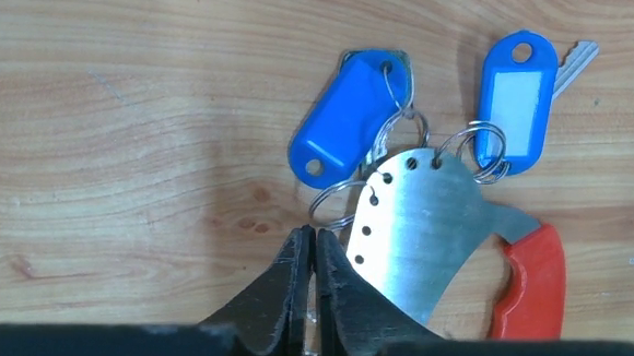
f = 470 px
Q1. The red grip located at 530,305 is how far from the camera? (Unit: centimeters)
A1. 17.0 centimeters

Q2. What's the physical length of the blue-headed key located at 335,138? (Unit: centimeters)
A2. 5.0 centimeters

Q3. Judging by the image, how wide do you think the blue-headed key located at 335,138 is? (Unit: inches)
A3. 0.8 inches

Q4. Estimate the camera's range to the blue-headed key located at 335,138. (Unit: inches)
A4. 5.9 inches

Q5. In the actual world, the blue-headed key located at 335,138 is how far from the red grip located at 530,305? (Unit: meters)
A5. 0.095 meters

